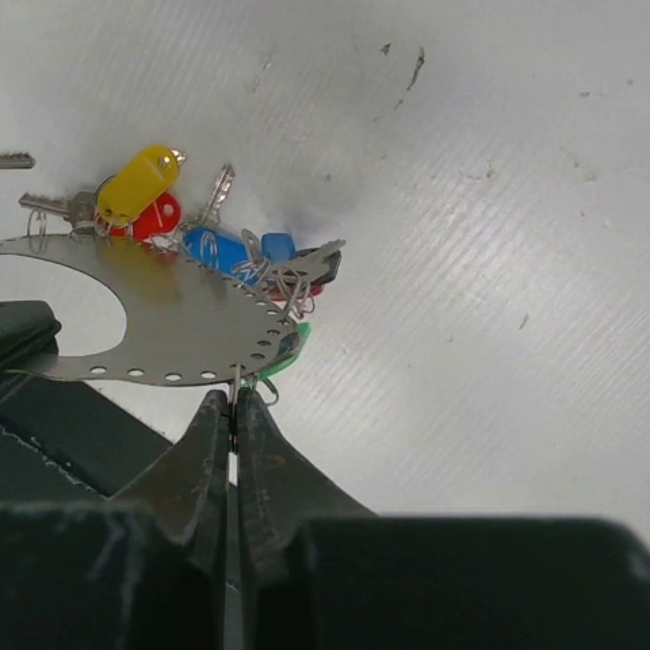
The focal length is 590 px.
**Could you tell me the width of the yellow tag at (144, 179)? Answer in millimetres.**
I'd estimate 21mm.

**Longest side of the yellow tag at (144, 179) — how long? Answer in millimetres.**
About 49mm, I think.

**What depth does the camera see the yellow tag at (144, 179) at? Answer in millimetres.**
Depth: 287mm.

